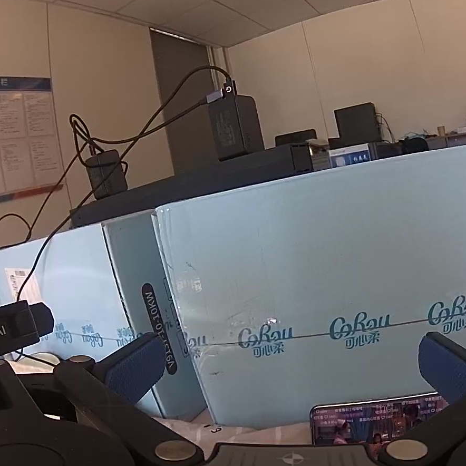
A gripper closing on the dark small box located at column 233, row 118 needs an opening of about 5 cm.
Of the dark small box located at column 233, row 118 and the phone, the one farther from the camera is the dark small box.
The segment joining the light blue carton located at column 309, row 287 and the dark small box located at column 233, row 118 has a length of 20 cm.
From the viewpoint of this photo, the light blue carton located at column 309, row 287 is 34 cm away.
